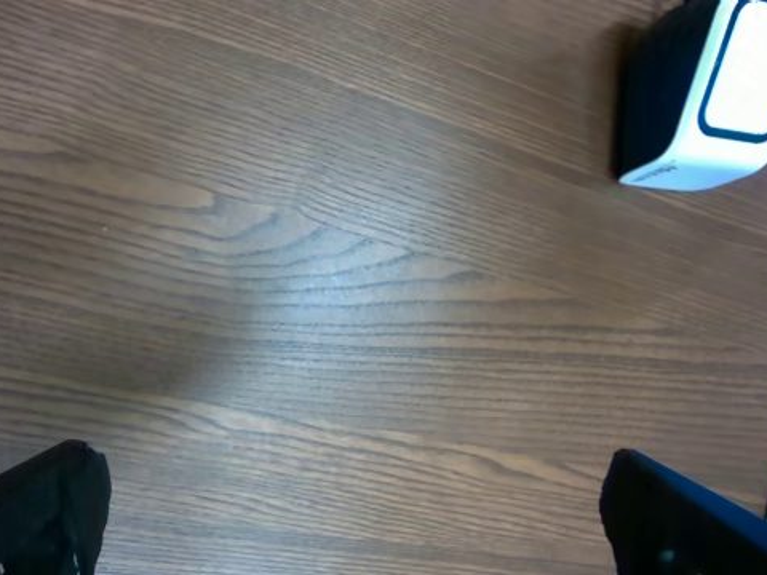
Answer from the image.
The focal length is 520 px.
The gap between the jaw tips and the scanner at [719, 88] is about 36.3 centimeters.
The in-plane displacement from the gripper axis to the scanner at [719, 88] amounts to 23.2 centimeters to the right and 4.3 centimeters up.
